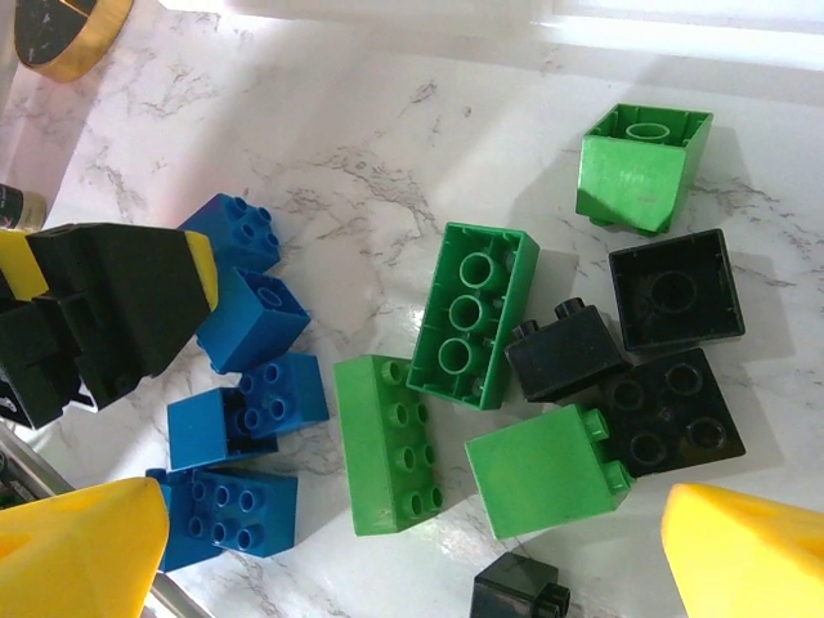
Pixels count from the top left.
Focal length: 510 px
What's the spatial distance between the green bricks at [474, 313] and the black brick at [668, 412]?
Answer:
Approximately 7.2 cm.
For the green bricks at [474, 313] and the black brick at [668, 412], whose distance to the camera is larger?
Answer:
The green bricks.
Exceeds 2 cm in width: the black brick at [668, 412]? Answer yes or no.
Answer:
Yes.
